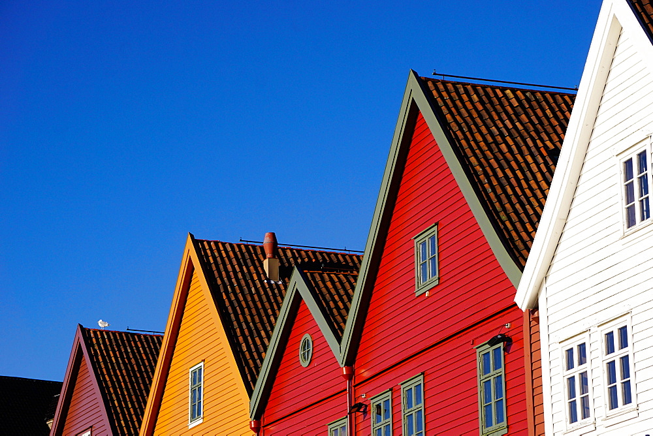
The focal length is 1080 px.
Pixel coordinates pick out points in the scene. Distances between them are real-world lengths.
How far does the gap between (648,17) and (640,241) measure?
3.92m

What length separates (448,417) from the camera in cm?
2211

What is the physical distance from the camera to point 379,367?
25.3 m

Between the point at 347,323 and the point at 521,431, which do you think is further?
the point at 347,323

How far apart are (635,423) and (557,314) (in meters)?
2.82

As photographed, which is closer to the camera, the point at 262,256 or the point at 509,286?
the point at 509,286

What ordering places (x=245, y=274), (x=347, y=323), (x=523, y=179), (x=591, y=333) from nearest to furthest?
(x=591, y=333) < (x=523, y=179) < (x=347, y=323) < (x=245, y=274)

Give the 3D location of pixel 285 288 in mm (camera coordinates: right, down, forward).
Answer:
(-1288, 2216, 34094)

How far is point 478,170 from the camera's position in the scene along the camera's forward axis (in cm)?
2230

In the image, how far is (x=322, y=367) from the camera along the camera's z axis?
28000 mm

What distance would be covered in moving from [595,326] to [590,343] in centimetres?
34

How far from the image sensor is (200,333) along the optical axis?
34562mm

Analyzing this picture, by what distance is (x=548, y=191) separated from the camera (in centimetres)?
2188

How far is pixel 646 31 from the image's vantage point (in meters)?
17.9

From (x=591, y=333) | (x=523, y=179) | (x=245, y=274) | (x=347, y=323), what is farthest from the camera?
(x=245, y=274)

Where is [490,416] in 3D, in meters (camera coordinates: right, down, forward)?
(3.14, 3.80, 20.70)

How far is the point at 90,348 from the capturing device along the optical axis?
42.0 metres

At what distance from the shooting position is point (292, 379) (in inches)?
1152

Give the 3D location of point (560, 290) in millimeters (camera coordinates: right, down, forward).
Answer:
(4202, 1295, 19391)

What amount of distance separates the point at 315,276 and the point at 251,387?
3838mm

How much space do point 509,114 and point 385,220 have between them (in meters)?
3.89

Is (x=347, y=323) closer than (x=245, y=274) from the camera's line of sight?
Yes

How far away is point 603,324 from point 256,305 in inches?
654
